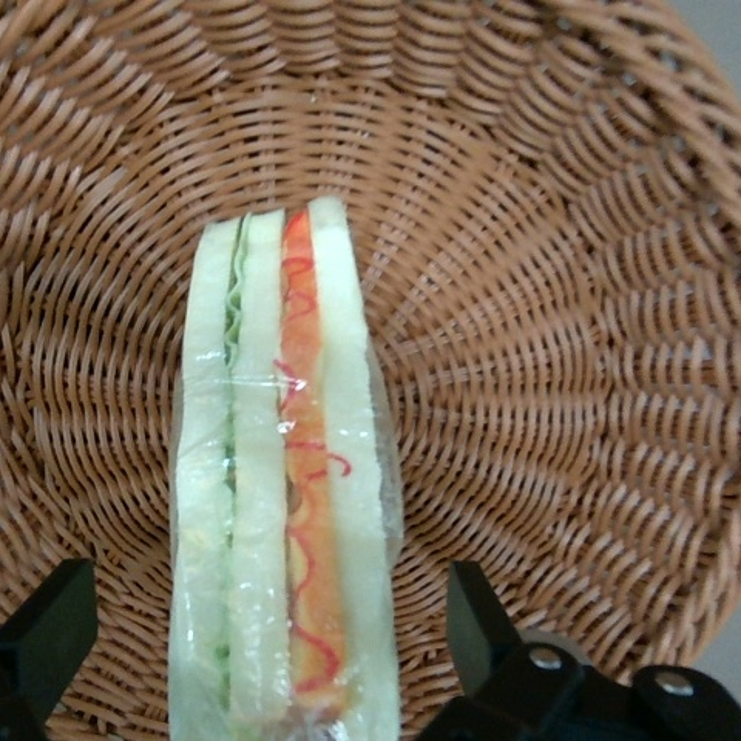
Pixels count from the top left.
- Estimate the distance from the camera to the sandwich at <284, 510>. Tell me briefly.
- Estimated at 13.6 centimetres.
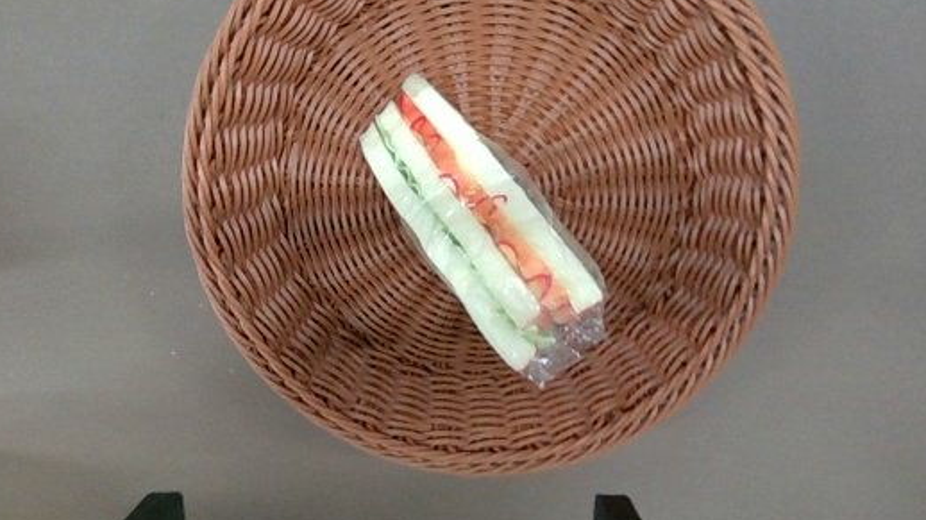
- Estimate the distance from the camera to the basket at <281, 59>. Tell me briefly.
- Estimated at 33.6 centimetres.
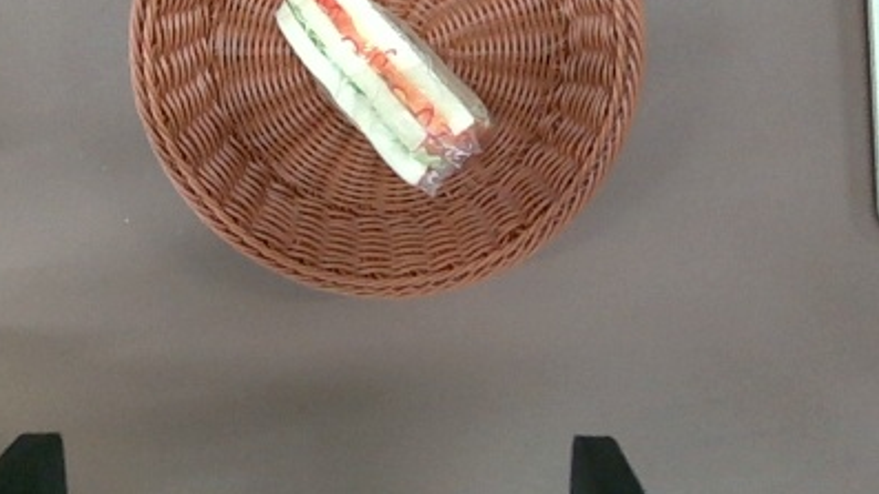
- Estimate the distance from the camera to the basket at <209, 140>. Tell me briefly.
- Estimated at 52.9 centimetres.
